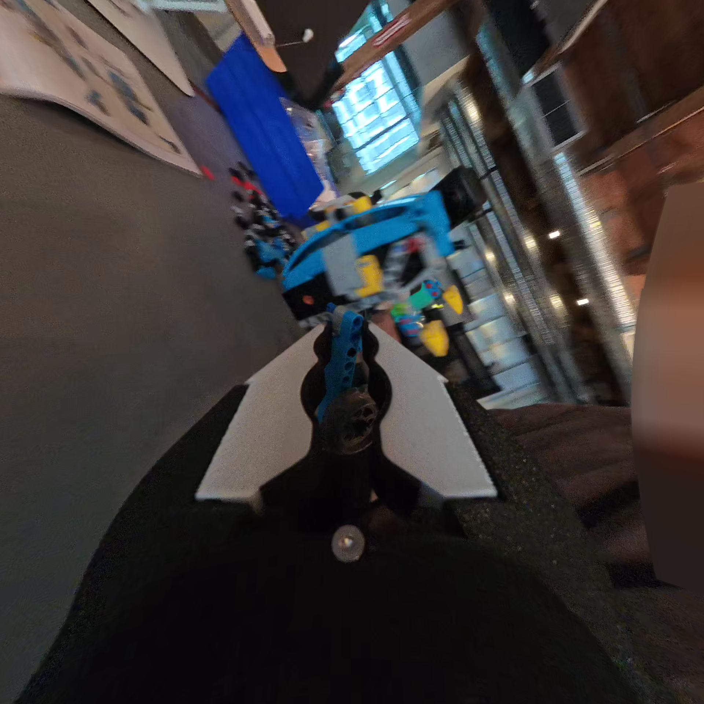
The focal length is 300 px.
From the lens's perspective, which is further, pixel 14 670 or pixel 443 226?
pixel 443 226

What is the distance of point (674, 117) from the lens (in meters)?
2.195

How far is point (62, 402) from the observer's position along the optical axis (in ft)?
0.432

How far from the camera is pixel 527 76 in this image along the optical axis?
2.819m

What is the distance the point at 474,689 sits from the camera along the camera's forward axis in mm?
38

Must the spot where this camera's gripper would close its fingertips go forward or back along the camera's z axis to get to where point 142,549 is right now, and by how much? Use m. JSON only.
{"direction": "back", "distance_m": 0.099}

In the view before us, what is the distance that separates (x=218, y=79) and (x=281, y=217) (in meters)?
0.244

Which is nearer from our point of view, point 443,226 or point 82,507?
point 82,507

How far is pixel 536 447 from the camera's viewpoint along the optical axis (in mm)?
360

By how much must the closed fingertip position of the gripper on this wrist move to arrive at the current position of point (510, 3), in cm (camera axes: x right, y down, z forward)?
(35.5, -76.4, 50.6)

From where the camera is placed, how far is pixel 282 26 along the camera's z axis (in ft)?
1.299

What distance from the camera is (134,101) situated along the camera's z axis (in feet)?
0.944

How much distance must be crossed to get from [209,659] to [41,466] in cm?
12.9

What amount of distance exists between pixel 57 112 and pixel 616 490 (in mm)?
546

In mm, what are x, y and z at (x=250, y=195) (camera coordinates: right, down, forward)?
(-157, -242, 459)

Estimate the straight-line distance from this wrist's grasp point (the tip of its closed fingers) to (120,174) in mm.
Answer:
232

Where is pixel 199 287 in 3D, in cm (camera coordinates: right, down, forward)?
(-13.1, -5.5, 25.3)

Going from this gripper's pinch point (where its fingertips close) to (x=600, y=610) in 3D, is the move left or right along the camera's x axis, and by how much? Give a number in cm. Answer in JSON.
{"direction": "right", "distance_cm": 4.0}

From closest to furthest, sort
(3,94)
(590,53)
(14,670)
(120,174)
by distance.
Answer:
(14,670), (3,94), (120,174), (590,53)

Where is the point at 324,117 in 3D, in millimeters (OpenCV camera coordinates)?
(-461, -3966, 4987)

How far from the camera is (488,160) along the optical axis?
4.758 m

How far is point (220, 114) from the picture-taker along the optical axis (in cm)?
51.6

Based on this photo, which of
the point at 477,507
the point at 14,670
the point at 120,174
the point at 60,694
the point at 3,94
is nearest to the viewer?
the point at 60,694

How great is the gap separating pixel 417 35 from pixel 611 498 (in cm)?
628.8

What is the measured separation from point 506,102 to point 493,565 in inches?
174.03

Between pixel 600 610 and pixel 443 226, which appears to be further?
pixel 443 226

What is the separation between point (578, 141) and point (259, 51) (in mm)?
4332
